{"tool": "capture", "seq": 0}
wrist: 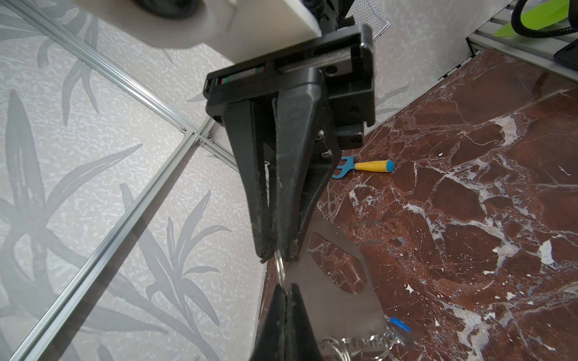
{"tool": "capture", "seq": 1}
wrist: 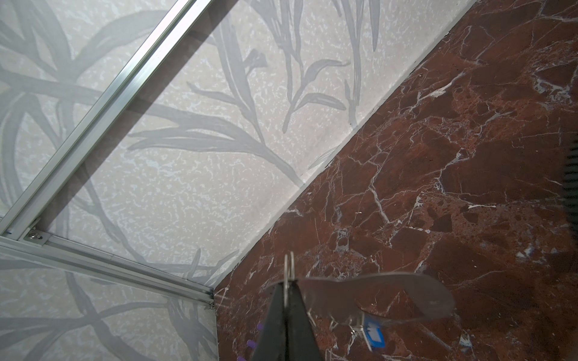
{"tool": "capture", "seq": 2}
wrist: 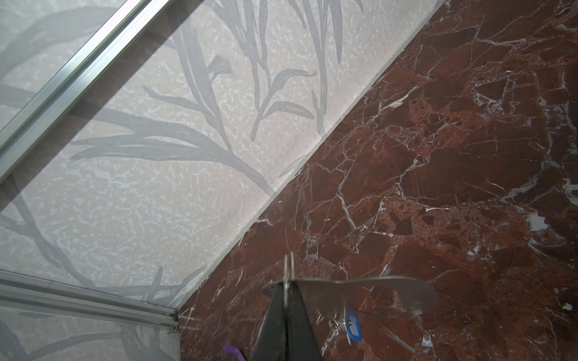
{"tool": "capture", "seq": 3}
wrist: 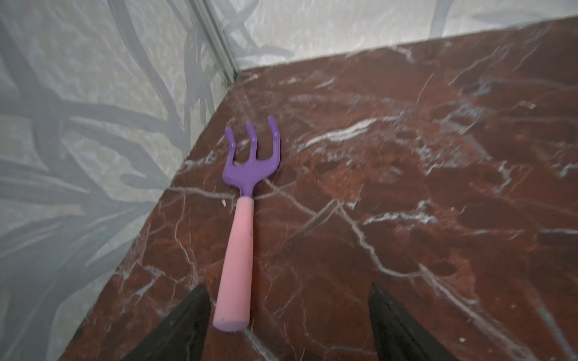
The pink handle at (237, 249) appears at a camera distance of 170 millimeters.
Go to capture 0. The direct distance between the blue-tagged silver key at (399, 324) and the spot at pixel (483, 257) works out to 143 millimeters.
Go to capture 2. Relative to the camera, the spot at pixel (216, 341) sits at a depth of 383 millimeters.
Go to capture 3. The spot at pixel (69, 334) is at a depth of 229 millimeters.
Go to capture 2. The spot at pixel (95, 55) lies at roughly 281 millimeters from the camera.
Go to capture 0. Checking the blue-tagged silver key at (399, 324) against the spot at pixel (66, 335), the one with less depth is the blue-tagged silver key at (399, 324).
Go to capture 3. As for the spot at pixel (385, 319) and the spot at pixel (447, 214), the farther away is the spot at pixel (447, 214).
